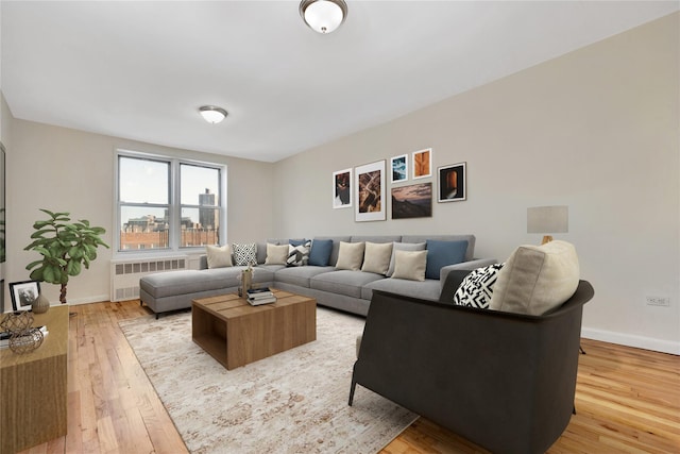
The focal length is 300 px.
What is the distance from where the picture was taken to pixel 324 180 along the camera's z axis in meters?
5.28

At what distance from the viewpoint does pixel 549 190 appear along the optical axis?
9.17 ft

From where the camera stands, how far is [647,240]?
7.68 ft

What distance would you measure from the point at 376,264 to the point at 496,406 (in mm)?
2579

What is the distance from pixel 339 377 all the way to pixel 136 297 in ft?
13.1

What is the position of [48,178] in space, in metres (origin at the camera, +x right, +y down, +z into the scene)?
(-3.98, -0.67, 4.04)

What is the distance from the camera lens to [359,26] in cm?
224

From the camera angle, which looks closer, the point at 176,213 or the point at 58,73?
the point at 58,73

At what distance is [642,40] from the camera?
2357 mm

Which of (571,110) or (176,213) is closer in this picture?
(571,110)

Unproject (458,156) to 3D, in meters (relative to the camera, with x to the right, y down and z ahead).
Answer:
(1.39, -0.82, 3.47)

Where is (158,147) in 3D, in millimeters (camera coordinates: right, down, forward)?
(-3079, -1354, 5031)

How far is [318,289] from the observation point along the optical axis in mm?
3736

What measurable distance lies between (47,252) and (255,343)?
9.03 feet

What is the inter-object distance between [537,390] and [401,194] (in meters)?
3.19

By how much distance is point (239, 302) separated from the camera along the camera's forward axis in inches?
101

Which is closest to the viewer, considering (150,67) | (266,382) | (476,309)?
(476,309)

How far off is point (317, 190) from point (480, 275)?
420cm

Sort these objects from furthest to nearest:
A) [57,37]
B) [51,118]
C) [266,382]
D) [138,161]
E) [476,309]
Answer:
[138,161] > [51,118] > [57,37] > [266,382] > [476,309]

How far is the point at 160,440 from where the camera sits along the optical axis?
1.41 meters

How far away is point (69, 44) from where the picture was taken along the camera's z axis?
2.38 meters

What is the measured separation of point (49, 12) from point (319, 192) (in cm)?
382

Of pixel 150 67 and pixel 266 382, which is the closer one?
pixel 266 382
